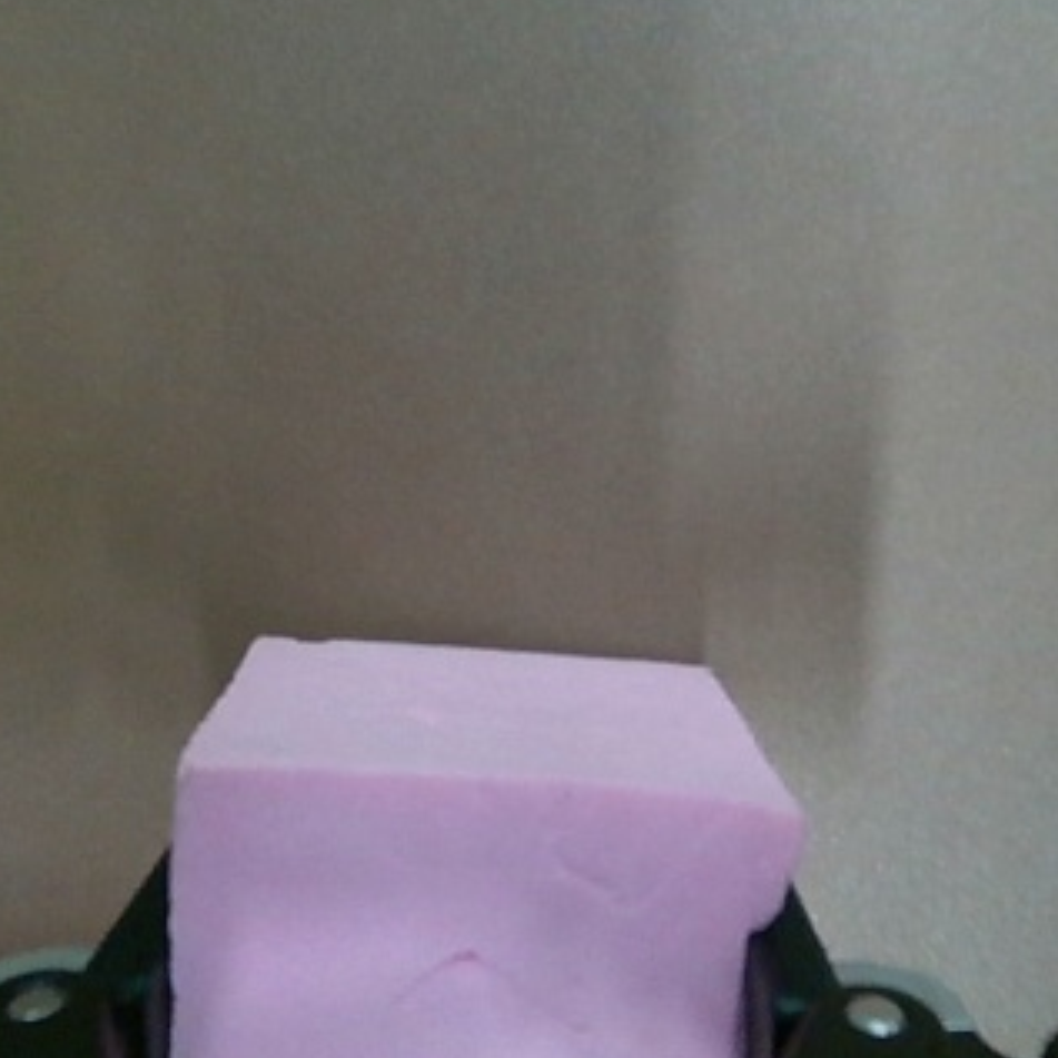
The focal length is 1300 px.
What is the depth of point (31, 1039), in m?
0.108
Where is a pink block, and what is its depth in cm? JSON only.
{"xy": [478, 876], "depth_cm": 12.2}
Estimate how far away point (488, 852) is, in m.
0.122
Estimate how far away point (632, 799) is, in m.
0.122
